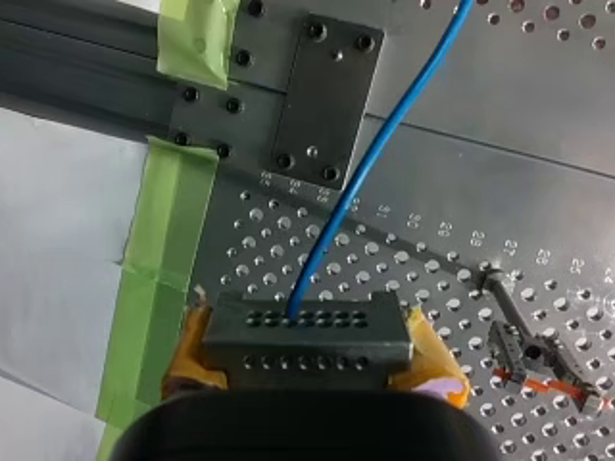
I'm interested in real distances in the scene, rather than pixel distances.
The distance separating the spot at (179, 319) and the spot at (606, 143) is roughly 29.5 cm.
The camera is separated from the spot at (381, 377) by 11.6 cm.
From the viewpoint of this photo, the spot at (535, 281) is 35.9 cm away.
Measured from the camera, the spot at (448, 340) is 37.5 cm away.
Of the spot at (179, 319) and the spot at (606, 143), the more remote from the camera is the spot at (179, 319).
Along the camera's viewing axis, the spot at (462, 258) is 36.5 cm out.
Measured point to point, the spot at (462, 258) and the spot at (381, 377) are 26.3 cm apart.
